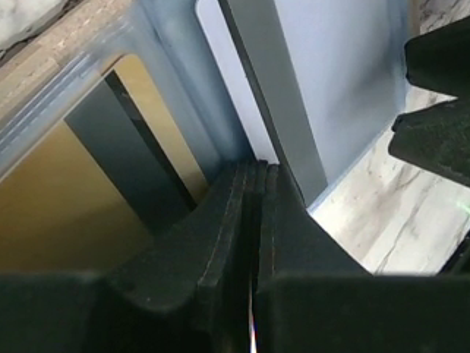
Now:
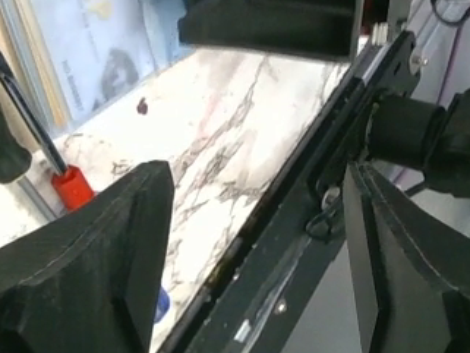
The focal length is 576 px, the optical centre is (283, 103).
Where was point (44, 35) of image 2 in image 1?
hidden
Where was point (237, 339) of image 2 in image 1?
out of view
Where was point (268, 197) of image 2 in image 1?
out of view
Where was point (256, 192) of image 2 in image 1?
out of view
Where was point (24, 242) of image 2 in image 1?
on the gripper
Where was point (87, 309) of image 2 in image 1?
on the gripper
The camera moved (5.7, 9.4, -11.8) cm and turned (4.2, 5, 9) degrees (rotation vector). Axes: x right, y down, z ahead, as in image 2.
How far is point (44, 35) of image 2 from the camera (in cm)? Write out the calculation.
Same point in image 1: hidden, so can't triangulate
Estimated depth: about 24.6 cm
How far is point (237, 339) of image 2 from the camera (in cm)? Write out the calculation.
Same point in image 1: out of view, so can't triangulate
Estimated depth: about 43.6 cm
